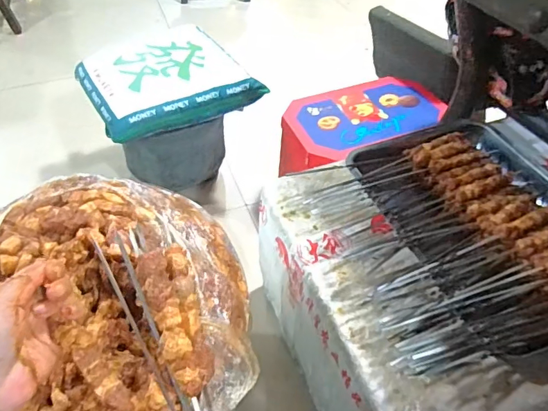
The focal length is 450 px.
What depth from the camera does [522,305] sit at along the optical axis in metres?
0.592

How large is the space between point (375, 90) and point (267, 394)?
0.700 m

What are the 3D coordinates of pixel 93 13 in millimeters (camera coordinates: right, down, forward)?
(-738, -788, 1679)

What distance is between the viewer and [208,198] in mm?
1120

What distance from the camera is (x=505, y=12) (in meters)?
0.463

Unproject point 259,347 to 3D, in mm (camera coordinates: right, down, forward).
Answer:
(-33, 263, 885)

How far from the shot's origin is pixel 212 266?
0.493m

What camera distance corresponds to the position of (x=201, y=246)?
498 millimetres

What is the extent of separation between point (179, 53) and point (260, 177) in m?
0.429

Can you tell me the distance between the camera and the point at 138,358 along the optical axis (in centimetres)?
44.4

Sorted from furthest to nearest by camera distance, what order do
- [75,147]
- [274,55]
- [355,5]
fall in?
[355,5]
[274,55]
[75,147]

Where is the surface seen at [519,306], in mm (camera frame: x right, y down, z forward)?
(287, 115, 592)

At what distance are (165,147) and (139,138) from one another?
0.075 meters

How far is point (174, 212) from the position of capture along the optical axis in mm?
510

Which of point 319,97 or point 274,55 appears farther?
point 274,55

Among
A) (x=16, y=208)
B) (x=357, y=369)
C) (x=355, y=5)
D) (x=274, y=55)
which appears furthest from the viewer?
(x=355, y=5)

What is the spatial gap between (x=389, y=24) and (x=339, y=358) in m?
0.791

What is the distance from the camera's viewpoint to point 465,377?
57.8cm

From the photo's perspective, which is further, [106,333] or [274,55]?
[274,55]

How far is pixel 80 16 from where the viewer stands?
1.664 metres

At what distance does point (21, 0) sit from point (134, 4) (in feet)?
1.525

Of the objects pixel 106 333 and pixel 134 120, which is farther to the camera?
pixel 134 120

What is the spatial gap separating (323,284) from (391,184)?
215 millimetres
